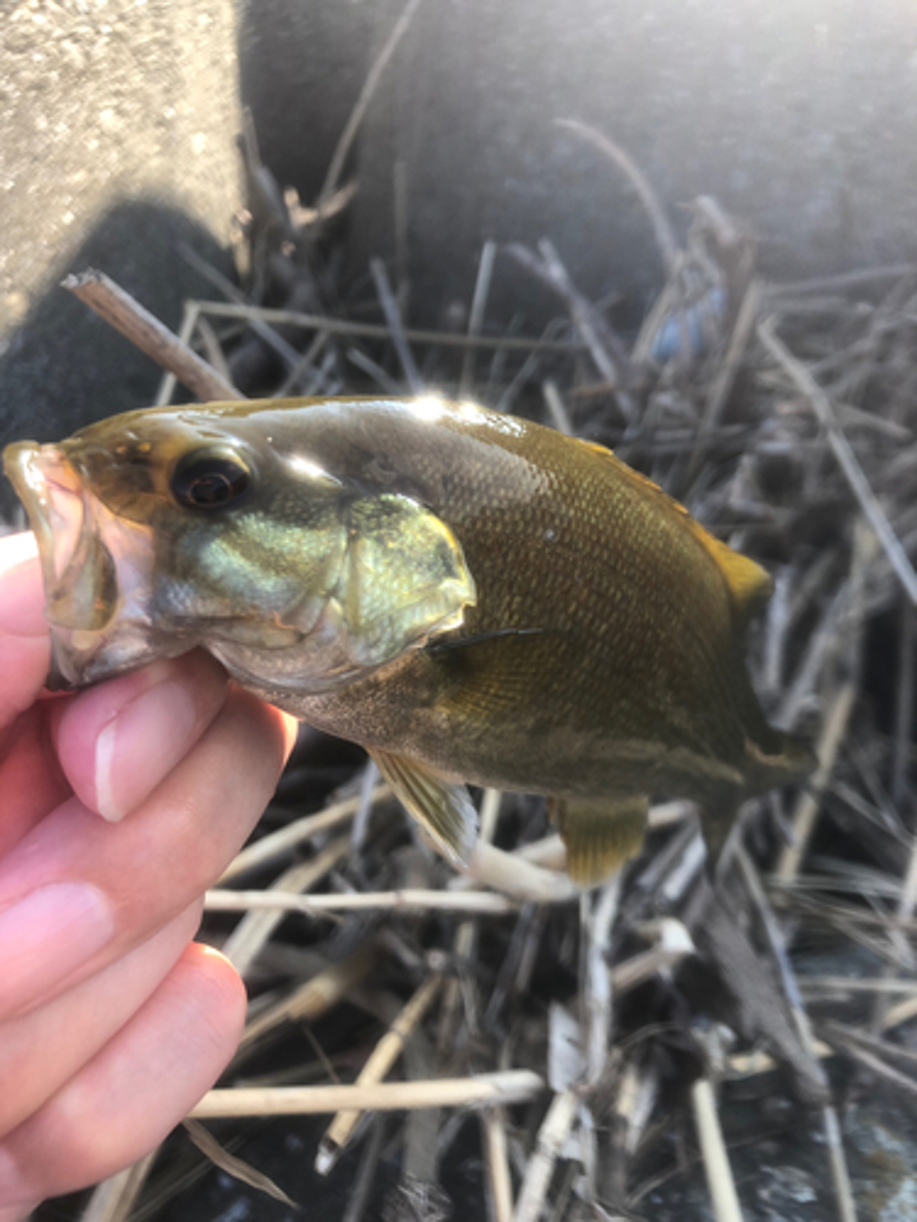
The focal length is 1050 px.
How far is the twig at pixel (382, 331) from me, looking through this camera?
171 millimeters
